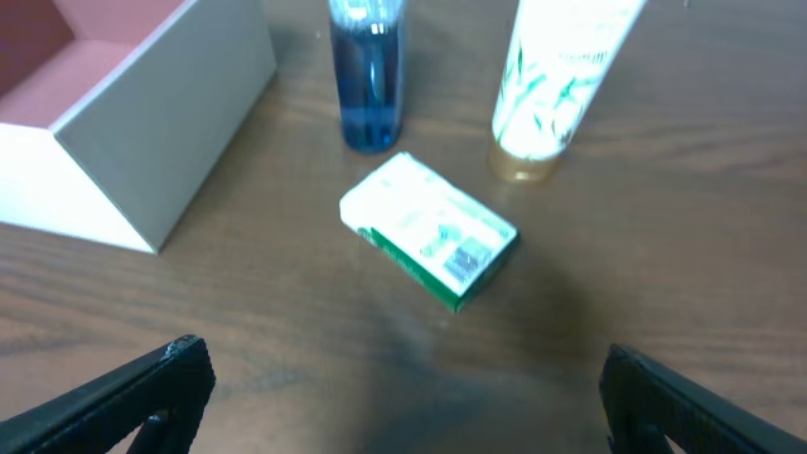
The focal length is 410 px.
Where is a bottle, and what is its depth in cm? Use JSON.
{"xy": [570, 32], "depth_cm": 18.8}
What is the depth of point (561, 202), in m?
0.269
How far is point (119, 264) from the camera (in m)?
0.233
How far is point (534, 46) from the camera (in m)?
0.200
